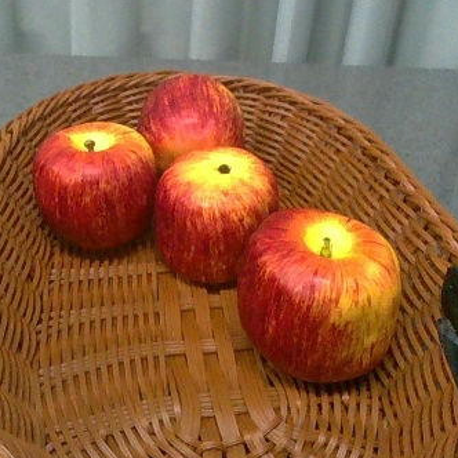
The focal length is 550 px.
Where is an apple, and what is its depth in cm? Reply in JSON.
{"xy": [319, 294], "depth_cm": 21.3}
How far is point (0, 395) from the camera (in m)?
0.212
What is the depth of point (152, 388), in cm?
24.3
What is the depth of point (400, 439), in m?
0.212
